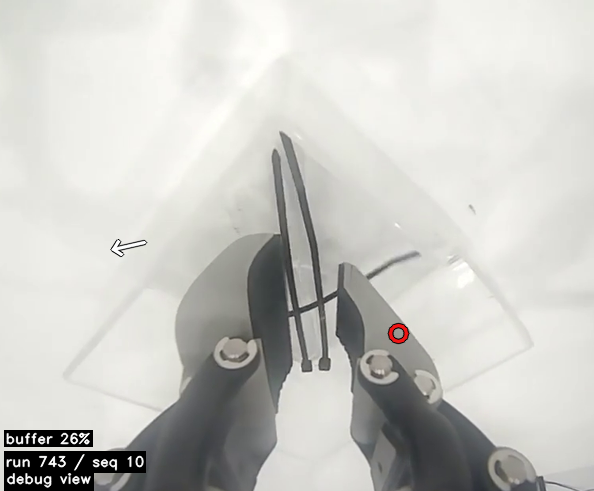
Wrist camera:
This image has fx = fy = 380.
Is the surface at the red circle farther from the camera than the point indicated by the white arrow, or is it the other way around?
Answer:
the point indicated by the white arrow
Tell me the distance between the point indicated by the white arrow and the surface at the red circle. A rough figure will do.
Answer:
roughly 4 in
